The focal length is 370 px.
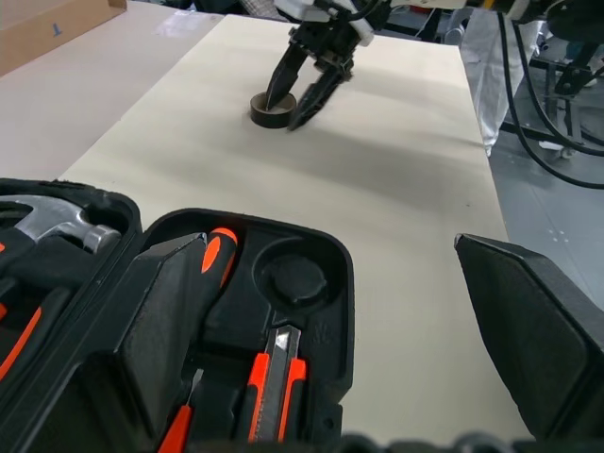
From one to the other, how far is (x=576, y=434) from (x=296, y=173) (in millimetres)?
299

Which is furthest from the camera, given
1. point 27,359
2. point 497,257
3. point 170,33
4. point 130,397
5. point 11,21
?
point 170,33

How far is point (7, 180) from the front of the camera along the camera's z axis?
10.48 inches

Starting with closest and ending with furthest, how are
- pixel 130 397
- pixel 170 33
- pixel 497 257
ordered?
pixel 130 397 < pixel 497 257 < pixel 170 33

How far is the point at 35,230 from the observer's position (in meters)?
0.246

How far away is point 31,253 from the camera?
232 millimetres

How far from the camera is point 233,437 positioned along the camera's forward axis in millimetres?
173

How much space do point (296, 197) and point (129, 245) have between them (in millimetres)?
139

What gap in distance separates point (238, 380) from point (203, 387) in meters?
0.018

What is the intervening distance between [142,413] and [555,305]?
2.99 inches

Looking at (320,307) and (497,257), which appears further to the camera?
(320,307)

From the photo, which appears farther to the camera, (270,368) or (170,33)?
(170,33)

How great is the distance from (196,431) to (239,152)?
0.254 meters

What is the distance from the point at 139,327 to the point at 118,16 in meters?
0.721

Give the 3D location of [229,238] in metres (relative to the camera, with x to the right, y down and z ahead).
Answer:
(-0.049, 0.006, 0.255)

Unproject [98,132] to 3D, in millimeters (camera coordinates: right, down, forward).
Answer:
(-205, -99, 371)

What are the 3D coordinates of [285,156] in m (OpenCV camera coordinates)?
(-0.016, -0.072, 0.360)

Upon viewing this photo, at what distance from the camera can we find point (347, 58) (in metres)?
0.348

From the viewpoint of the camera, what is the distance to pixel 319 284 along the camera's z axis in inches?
9.43

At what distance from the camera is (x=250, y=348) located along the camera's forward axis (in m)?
0.205

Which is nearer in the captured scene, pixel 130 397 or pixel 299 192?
pixel 130 397

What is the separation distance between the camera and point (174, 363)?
7.8 centimetres

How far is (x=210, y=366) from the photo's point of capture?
0.654 ft
